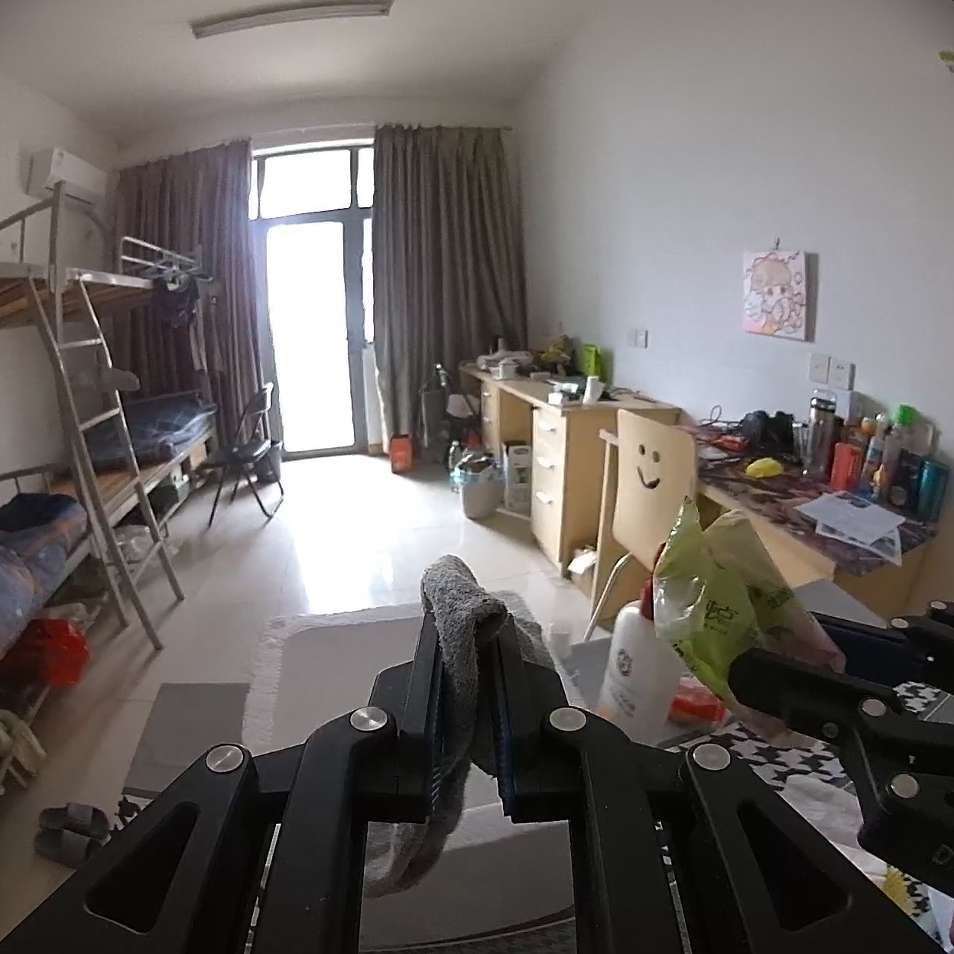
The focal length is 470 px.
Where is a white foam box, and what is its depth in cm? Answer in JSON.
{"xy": [519, 462], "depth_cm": 247.0}
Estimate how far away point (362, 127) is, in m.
2.61
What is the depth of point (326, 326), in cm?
328.4
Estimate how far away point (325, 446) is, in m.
3.60
